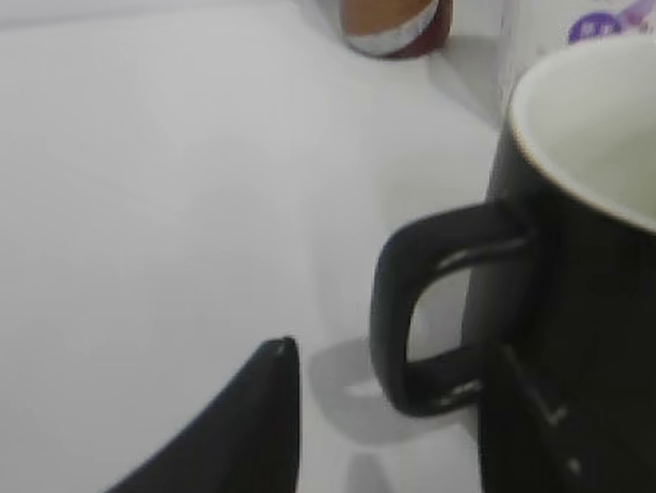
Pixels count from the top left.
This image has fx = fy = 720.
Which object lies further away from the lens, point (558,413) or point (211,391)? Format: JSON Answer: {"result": "point (211,391)"}
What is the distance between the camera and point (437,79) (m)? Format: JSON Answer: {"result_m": 0.328}
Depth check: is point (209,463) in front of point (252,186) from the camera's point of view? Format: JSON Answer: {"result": true}
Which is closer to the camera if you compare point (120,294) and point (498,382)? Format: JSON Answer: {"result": "point (498,382)"}
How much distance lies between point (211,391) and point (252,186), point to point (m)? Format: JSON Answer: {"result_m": 0.094}
